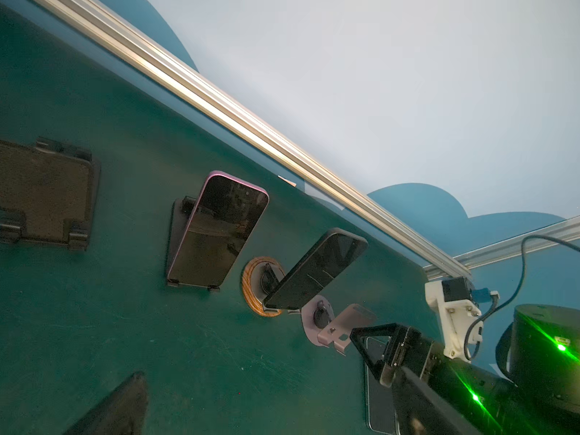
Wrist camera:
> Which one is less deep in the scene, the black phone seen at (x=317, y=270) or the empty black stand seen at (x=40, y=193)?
The empty black stand.
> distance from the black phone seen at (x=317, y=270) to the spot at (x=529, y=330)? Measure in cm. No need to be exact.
18 cm.
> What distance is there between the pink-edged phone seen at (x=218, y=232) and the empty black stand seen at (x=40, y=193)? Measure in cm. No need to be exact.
16 cm.
